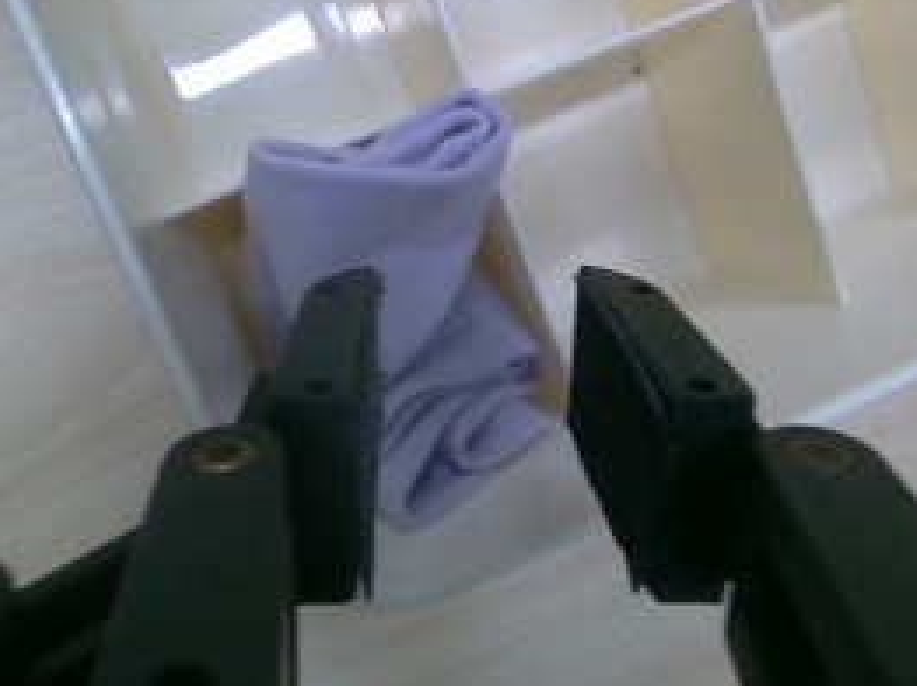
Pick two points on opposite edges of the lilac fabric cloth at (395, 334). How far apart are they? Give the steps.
Actual size ≈ 6.5 cm
Edges: (370, 140), (420, 525)
Apparent size = √((420 − 370)² + (525 − 140)²) = 388 px
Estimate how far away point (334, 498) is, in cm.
7.4
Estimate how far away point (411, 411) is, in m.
0.14
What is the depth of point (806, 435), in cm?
7.1
